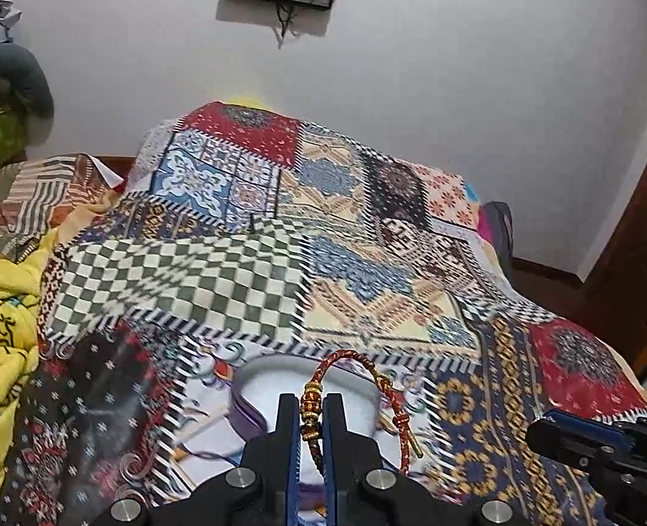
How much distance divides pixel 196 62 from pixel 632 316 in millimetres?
2337

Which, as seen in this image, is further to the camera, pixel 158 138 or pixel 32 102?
pixel 32 102

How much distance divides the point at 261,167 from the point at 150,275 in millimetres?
386

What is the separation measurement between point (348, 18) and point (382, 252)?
1150 millimetres

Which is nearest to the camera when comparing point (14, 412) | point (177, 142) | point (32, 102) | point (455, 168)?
point (14, 412)

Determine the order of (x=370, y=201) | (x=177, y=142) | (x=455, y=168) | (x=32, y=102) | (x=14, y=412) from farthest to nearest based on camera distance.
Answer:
(x=455, y=168)
(x=32, y=102)
(x=370, y=201)
(x=177, y=142)
(x=14, y=412)

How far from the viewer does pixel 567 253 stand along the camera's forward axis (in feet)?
6.284

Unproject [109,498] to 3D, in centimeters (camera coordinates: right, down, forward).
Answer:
(-13.3, 14.1, 16.7)

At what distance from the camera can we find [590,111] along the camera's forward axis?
1.418 meters

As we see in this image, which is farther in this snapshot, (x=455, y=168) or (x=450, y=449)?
(x=455, y=168)

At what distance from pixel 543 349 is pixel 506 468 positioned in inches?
6.82

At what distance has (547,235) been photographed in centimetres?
183.4

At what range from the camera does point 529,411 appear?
1.000 feet

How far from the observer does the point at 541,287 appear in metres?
1.877

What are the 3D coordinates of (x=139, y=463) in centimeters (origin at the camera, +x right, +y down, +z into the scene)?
(-11.8, 12.5, 19.1)

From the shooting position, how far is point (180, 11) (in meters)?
1.090

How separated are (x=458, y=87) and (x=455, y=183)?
798 mm

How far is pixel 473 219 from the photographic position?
0.828 m

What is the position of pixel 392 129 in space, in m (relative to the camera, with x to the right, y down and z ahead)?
(0.284, -0.561, 1.471)

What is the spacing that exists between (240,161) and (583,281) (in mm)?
2208

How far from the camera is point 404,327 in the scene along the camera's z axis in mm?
321

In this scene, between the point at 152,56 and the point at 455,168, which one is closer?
the point at 152,56

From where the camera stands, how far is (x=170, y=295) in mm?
272
